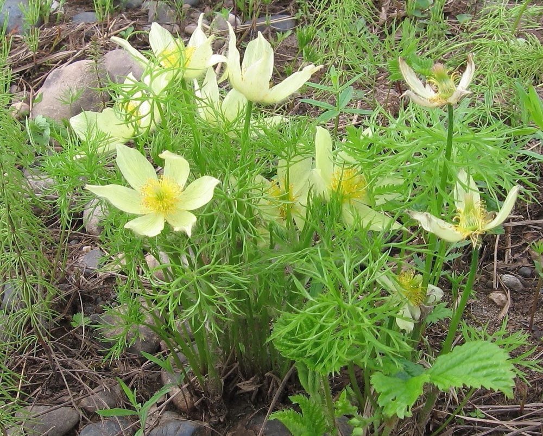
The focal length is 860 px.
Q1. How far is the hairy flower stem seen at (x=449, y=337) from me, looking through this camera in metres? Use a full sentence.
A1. The estimated depth of the hairy flower stem seen at (x=449, y=337) from the camera is 0.863 m.

